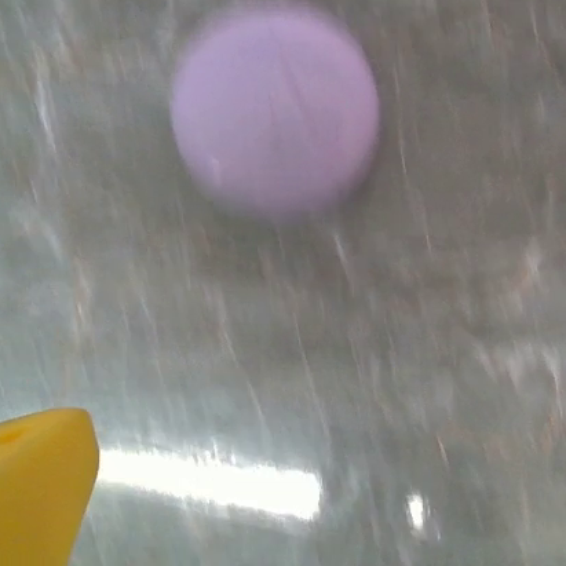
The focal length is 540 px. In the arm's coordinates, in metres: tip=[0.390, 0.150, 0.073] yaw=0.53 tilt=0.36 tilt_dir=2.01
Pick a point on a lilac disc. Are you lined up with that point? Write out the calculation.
Lilac disc: pixel (273, 97)
Spot straight below the gripper: (345, 338)
Error right in the image ≈ -0.016 m
Error up in the image ≈ 0.063 m
Image right, in the arm's axes = (cos(yaw), sin(yaw)) = (cos(0.53), sin(0.53)) = (0.863, 0.506)
Image up, in the arm's axes = (-sin(yaw), cos(yaw)) = (-0.506, 0.863)
Move = error right × image right + error up × image up = -0.016 × (0.863, 0.506) + 0.063 × (-0.506, 0.863) = (-0.046, 0.046) m
Target = tip + move = (0.390, 0.150) + (-0.046, 0.046) = (0.344, 0.196) m
Length of the move = √((-0.046)² + 0.046²) = 0.065 m
Lined up (within 0.02 m)? 0.065 ≥ 0.02, so no
